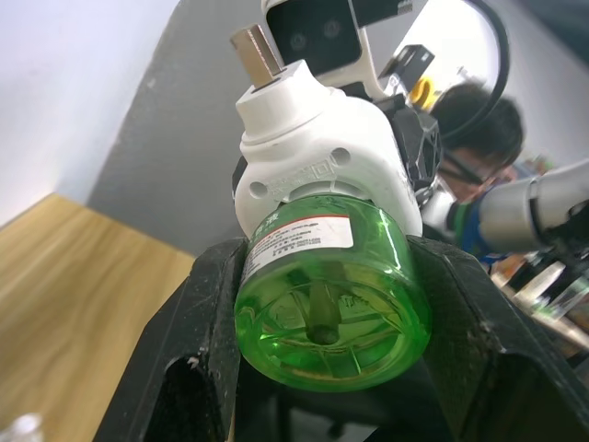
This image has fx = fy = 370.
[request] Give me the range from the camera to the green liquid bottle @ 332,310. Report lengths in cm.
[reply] 7.7 cm.
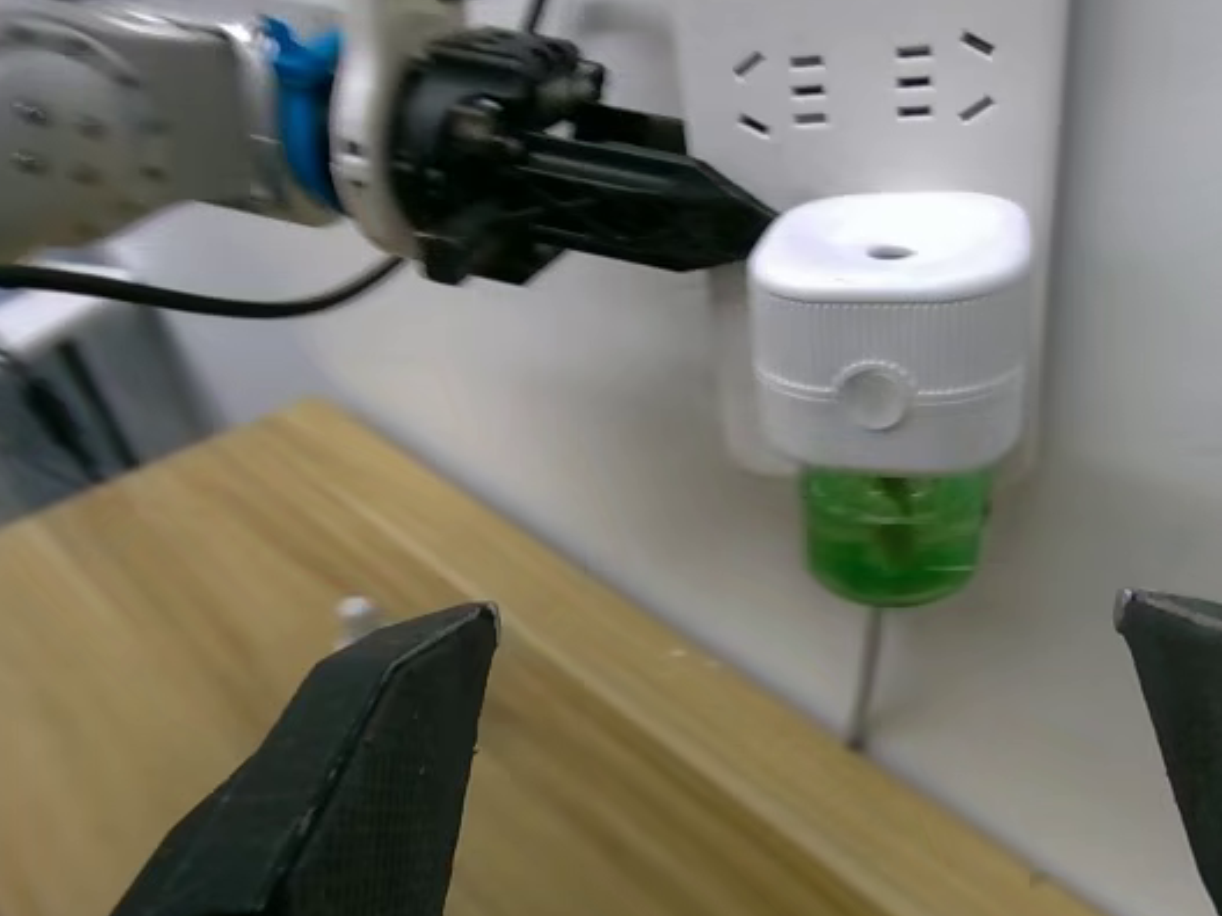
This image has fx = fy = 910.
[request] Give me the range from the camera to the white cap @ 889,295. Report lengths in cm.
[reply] 16.7 cm.
